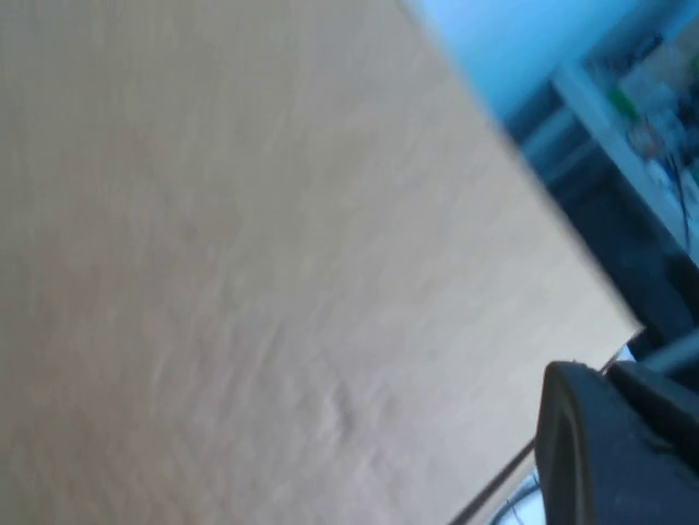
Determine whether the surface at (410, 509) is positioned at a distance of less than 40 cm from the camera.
Yes.
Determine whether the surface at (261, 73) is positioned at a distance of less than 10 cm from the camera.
No.
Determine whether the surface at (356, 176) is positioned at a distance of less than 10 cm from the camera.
No.
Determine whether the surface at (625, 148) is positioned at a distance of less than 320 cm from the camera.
Yes.
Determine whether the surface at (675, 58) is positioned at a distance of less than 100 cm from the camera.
No.
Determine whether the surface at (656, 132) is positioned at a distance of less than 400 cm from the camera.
Yes.
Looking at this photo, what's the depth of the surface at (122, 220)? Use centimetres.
I'd say 17.5 cm.
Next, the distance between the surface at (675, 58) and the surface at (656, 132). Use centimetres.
26.6 cm
